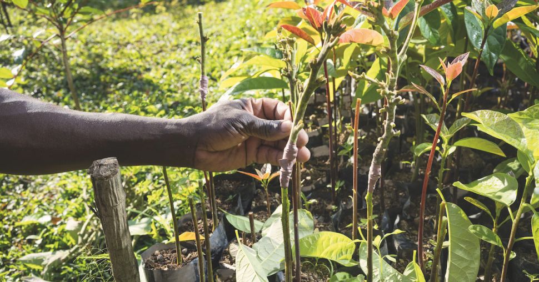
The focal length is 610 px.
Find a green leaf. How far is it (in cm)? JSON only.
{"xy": [499, 127], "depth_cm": 84.5}
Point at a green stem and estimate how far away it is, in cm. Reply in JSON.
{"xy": [174, 217], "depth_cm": 103.8}
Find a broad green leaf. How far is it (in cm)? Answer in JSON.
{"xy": [276, 242], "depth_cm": 97.4}
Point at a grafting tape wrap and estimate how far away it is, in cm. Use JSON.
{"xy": [287, 163], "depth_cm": 77.8}
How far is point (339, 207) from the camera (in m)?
1.254
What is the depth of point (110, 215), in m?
0.824
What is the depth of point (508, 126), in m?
0.848
